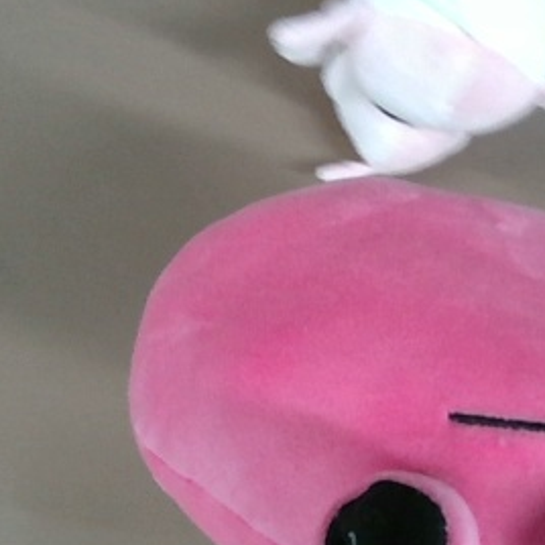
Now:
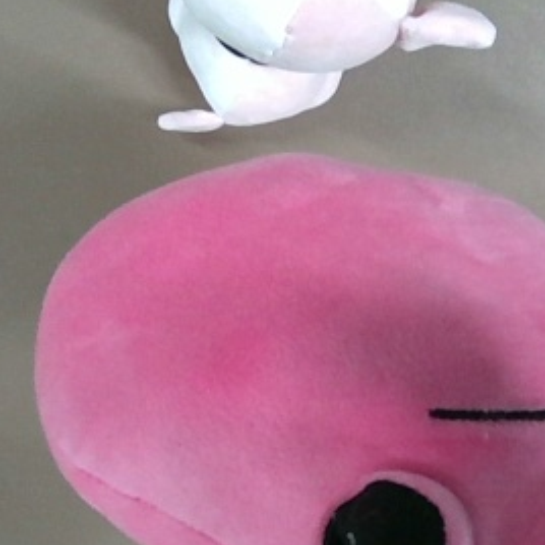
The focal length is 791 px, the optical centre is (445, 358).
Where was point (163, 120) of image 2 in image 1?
[319, 171]
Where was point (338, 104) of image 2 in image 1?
[469, 146]
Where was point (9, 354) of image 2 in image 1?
hidden
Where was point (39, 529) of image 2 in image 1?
hidden
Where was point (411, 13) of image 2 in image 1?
out of view
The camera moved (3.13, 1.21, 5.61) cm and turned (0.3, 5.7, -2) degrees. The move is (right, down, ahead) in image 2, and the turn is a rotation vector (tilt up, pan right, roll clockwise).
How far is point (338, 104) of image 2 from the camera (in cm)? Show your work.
Same point in image 1: (469, 146)
Lens distortion: small
Corrected for the turn = (469, 146) rotated by (-0.3, -5.7, 2) degrees = (398, 150)
Disparity in x = 398 - 338 = 60 px
Pixels from centre = 398 - 445 = -47 px
Depth = (focal length * move right - pixels from centre * move ahead) / disparity = (791 * 3.13 - (-47) * 5.61) / 60 = (2475.83 - (-263.67)) / 60 = 2739.5 / 60 = 45.7 cm
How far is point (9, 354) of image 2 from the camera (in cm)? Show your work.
Same point in image 1: hidden, so can't triangulate
Estimated depth: about 46.6 cm
